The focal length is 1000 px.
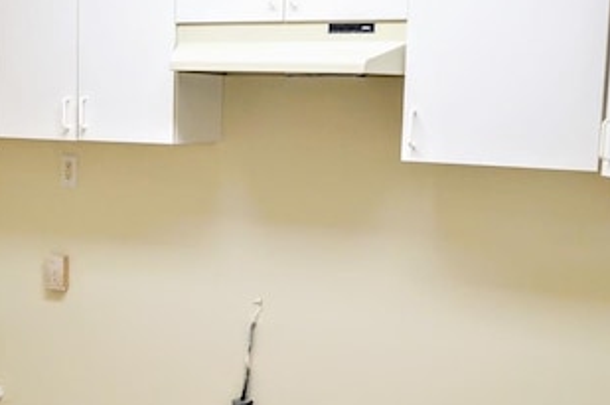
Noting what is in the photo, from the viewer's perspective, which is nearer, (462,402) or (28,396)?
(462,402)

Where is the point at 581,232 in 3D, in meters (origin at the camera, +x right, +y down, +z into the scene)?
(0.81, 0.09, 3.07)

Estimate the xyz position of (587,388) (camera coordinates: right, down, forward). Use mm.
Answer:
(839, 559, 3095)

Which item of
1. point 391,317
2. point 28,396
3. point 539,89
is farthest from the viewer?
point 28,396

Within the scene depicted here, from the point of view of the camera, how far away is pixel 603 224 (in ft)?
9.96

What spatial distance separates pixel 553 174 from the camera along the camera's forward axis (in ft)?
10.1

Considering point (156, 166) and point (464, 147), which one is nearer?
point (464, 147)

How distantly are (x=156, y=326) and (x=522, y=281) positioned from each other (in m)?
1.35

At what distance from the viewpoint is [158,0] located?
3245 mm

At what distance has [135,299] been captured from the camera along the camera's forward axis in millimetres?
3738

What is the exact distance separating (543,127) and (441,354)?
2.84 ft

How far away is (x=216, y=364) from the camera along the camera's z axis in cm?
362

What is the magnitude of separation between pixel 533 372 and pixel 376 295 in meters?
0.55

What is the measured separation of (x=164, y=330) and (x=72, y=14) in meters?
1.19

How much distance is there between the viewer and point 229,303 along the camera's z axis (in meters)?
3.57

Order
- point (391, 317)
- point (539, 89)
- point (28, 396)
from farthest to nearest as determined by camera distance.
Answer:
point (28, 396) → point (391, 317) → point (539, 89)

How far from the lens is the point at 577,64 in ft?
8.98

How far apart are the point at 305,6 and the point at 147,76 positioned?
587mm

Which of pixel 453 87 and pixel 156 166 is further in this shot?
pixel 156 166

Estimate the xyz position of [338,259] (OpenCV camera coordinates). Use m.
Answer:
(0.11, 0.19, 3.39)

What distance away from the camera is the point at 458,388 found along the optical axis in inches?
128

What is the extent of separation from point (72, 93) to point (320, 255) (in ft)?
3.33

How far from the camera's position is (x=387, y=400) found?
11.0 ft
